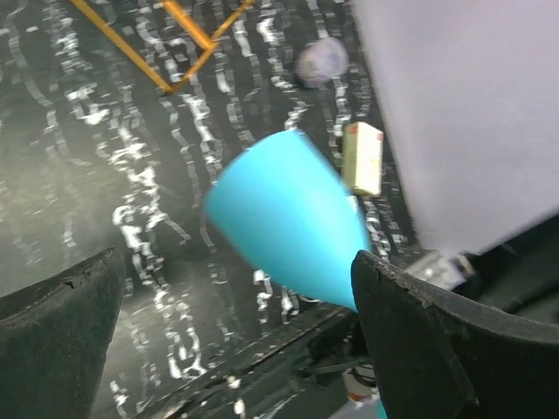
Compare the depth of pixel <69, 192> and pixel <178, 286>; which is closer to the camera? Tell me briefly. Depth-wise, of pixel <69, 192> and pixel <178, 286>, the nearer is pixel <69, 192>.
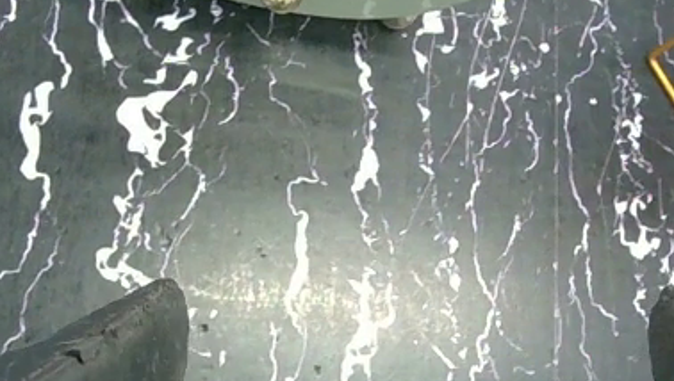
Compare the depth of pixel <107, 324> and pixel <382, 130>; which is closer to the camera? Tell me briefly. Depth-wise, of pixel <107, 324> and pixel <382, 130>, the nearer is pixel <107, 324>.
